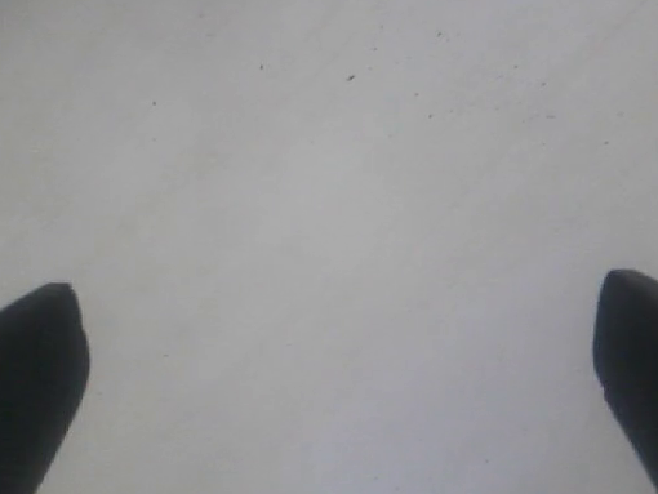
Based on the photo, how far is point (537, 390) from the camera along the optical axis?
0.319m

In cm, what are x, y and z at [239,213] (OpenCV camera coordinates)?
(-4.4, -1.6, 30.9)

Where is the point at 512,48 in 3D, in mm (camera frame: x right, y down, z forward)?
(79, -86, 269)

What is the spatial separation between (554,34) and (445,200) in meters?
0.085

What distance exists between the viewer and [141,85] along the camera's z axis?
295 millimetres

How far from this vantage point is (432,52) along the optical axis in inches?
10.77

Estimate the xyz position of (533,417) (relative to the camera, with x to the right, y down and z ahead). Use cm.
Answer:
(10.2, 8.5, 32.3)

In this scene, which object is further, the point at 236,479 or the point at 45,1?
the point at 236,479

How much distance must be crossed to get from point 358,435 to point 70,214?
18.5 centimetres

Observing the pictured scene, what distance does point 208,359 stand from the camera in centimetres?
33.6

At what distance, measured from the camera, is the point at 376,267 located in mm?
309

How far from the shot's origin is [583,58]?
267mm

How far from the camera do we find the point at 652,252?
0.951 feet

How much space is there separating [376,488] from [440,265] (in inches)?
5.09

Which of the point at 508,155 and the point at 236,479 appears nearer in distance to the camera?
the point at 508,155

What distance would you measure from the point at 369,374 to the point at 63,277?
6.46 inches

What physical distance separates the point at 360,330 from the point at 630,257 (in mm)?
131

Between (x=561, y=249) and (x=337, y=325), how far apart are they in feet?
0.373

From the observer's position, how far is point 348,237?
30.6 cm

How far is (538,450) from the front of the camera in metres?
0.329
